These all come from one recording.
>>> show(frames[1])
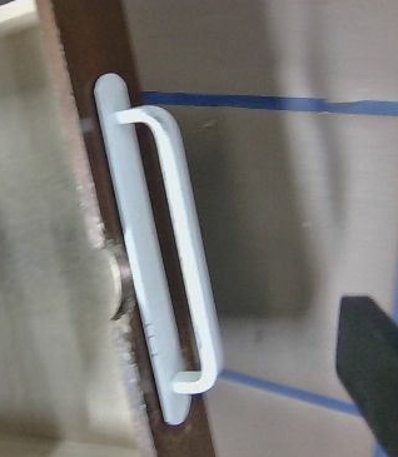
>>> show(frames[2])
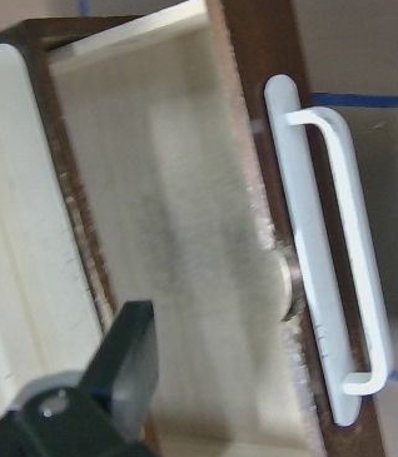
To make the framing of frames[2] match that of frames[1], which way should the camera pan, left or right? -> Right.
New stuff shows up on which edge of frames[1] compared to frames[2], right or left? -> Right.
